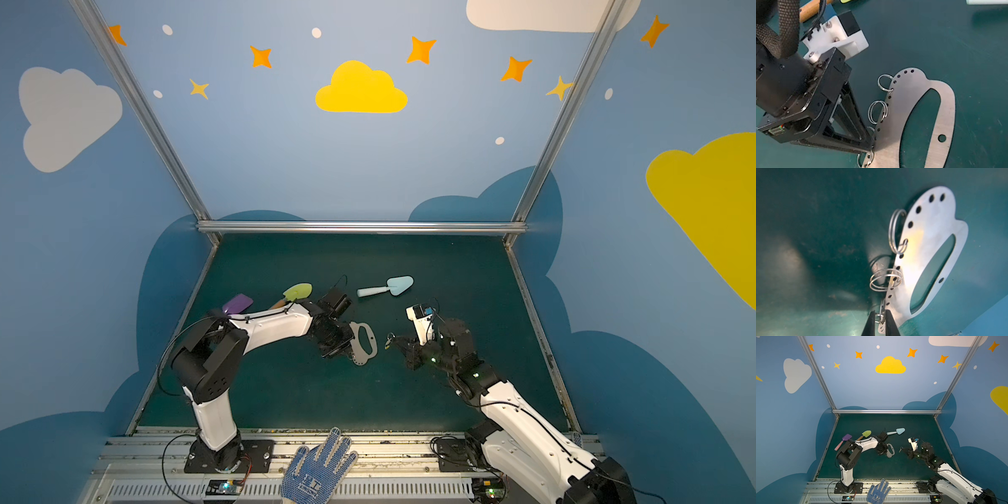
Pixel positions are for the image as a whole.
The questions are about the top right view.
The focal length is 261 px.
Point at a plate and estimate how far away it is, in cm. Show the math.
Position in the image: (888, 159)
Edge pixels: (879, 130), (948, 153)
Span in pixels = √((948 − 879)² + (153 − 130)²) = 73 px
True span ≈ 7.8 cm
Distance = focal length × true span ÷ span in pixels = 261 × 7.8 ÷ 73 = 27.9 cm
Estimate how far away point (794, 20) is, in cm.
18.0
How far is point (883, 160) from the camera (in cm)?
27.6
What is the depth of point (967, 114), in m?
0.256
